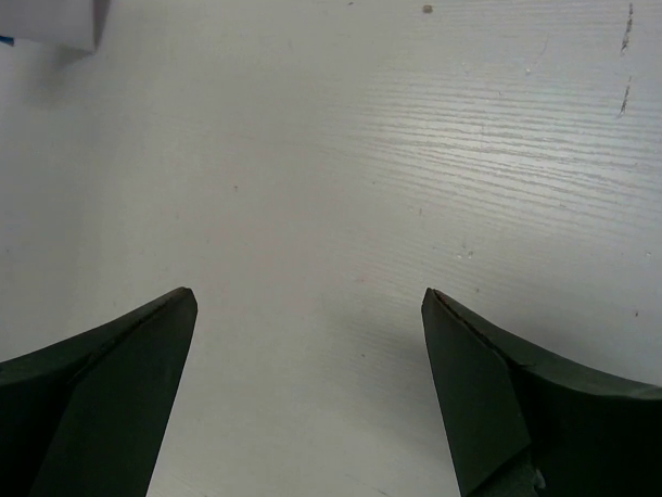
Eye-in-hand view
How far does the surface at 444,100 lie from the point of view of this shot?
(A) 10.5 inches
(B) 5.4 inches
(C) 1.4 inches
(D) 2.8 inches
-> (A)
Checking: how far is the surface at 536,103 from my camera right now?
(A) 14.1 inches
(B) 9.6 inches
-> (B)
Give me the range from the camera to the surface at 111,148.
(A) 4.5 inches
(B) 30.3 inches
(C) 8.6 inches
(D) 16.1 inches
-> (D)
Which is nearer to the camera, would you say: the surface at 281,393 or the surface at 548,141?
(A) the surface at 548,141
(B) the surface at 281,393
-> (A)
does the camera sit more than 20 inches from the surface at 486,7
(A) No
(B) Yes
-> (A)
